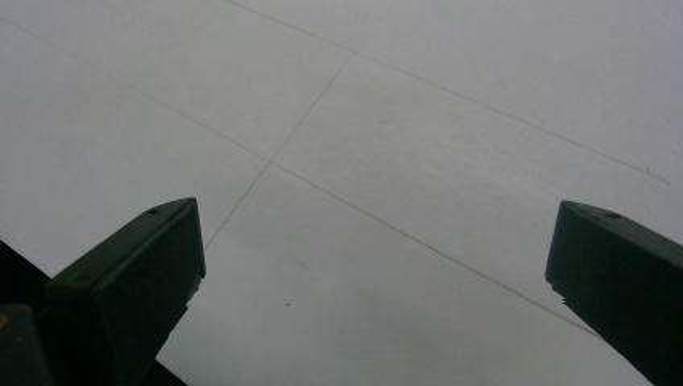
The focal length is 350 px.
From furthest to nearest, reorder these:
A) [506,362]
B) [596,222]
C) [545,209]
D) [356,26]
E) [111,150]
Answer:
[356,26] → [111,150] → [545,209] → [506,362] → [596,222]

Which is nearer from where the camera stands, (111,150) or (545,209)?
(545,209)

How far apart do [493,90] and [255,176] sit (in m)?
0.150

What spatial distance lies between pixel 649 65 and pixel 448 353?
214 millimetres

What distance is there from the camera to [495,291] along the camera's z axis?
16.5cm

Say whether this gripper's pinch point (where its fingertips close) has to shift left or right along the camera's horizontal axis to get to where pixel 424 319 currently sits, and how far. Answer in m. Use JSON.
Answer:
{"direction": "right", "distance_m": 0.030}

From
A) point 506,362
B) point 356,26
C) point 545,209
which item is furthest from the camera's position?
point 356,26

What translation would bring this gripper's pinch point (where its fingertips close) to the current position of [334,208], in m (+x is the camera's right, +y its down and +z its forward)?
(-0.012, 0.002, 0.073)

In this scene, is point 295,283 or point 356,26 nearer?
point 295,283

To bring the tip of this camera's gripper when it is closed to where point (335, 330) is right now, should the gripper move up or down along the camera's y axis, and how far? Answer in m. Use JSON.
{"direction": "down", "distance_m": 0.057}

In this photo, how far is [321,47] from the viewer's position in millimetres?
230

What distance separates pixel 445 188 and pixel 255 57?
0.148 metres

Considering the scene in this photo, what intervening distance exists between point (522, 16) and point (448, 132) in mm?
109

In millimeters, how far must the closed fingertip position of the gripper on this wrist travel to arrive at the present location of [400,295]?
72

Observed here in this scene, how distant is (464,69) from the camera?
0.218 meters

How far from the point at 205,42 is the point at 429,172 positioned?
17.3 cm

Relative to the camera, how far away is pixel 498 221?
179mm

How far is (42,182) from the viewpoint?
0.650ft

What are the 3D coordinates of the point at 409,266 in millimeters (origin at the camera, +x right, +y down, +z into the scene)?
(34, 36, 172)

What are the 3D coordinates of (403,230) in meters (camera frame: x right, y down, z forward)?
(0.032, 0.020, 0.179)

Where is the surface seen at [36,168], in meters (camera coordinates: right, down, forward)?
(-0.177, -0.014, 0.202)

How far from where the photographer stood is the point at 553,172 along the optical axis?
188 millimetres

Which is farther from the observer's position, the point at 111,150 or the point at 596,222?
the point at 111,150

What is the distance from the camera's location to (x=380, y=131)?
0.203 metres

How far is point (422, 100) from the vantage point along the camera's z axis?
0.689ft

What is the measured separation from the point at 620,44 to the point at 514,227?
150mm

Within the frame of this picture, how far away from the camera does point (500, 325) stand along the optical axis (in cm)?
16.0
